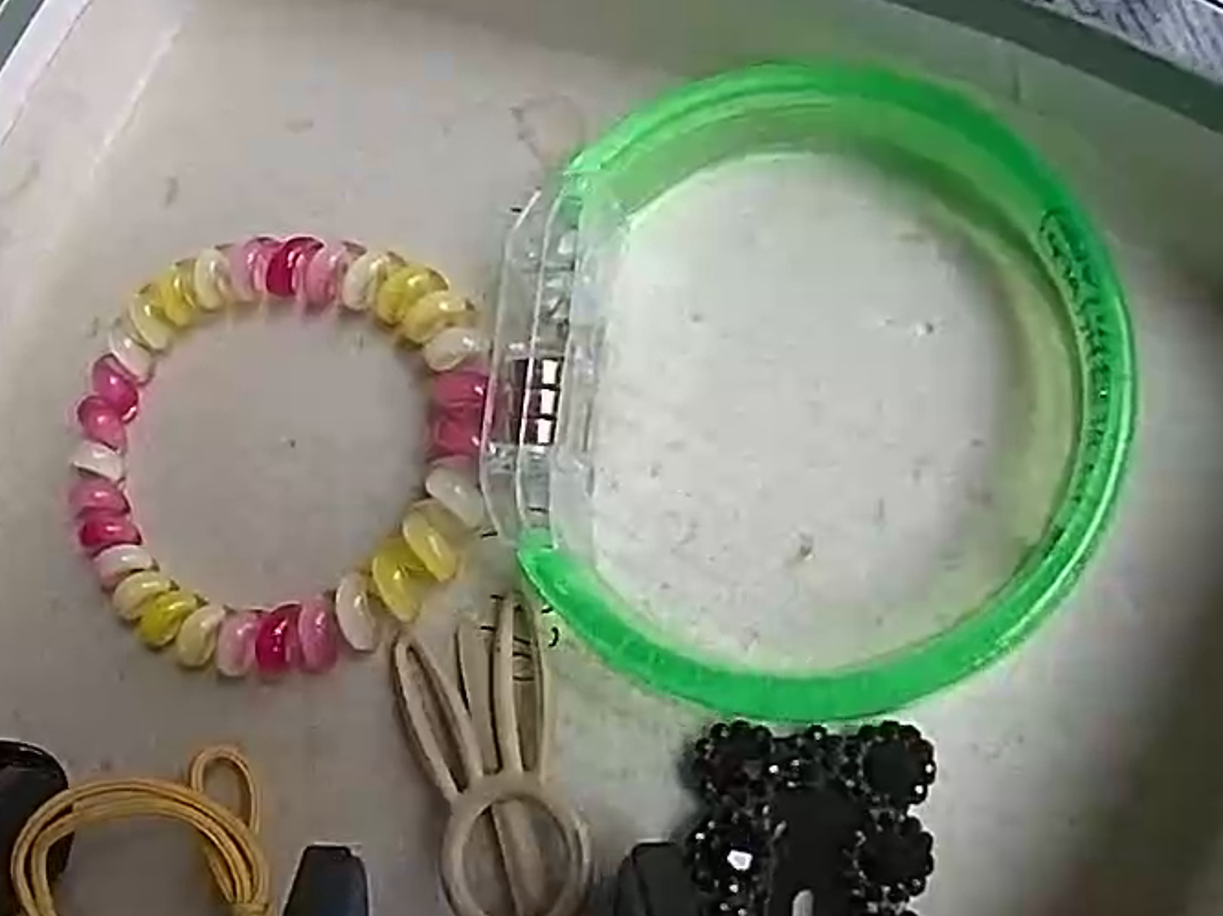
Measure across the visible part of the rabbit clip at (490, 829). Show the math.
True size: about 1.7 cm
Edge pixels: (441, 840), (577, 810)
Size in the image = sqrt((577 - 441)^2 + (840 - 810)^2) = 139 px
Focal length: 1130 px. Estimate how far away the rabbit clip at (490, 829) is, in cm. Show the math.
Depth = focal length * true size / size in the image = 1130 * 1.7 / 139 = 13.8 cm
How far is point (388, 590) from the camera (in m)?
0.140
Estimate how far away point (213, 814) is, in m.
0.148
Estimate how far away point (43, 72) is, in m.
0.170
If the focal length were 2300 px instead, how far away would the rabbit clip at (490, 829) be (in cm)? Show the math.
Depth = focal length * true size / size in the image = 2300 * 1.7 / 139 = 28.1 cm
